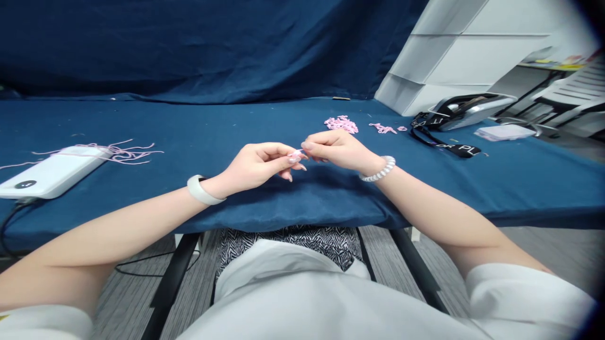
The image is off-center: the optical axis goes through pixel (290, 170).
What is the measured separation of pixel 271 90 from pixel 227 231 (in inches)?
26.19

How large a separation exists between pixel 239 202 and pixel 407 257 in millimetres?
381

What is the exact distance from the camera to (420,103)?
1.621 feet

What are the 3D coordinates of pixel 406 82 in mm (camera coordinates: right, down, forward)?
(391, -393, 502)

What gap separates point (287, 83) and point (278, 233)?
0.674 meters

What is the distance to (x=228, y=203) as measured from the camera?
0.813ft

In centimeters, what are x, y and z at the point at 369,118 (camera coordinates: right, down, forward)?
(27.8, -24.2, 52.7)

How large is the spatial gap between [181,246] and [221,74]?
0.713 metres

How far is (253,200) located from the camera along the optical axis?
0.827 ft

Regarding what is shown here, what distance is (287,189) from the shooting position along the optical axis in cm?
27.0

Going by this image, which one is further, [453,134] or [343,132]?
[453,134]

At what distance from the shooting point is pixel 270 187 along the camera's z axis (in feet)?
0.898

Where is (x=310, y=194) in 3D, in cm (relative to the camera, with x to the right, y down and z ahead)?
(3.5, 5.8, 26.3)

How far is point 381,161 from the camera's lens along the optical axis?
0.206m

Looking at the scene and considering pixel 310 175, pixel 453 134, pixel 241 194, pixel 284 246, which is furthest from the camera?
pixel 453 134

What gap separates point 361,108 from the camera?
1.969ft

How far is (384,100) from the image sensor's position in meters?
0.630

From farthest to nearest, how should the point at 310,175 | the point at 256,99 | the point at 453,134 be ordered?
the point at 256,99, the point at 453,134, the point at 310,175

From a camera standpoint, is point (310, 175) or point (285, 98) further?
point (285, 98)

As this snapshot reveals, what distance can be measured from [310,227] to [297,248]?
0.353 ft

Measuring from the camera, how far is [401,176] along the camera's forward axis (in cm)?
21.1

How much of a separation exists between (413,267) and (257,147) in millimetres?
438

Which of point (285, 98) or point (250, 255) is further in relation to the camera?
point (285, 98)
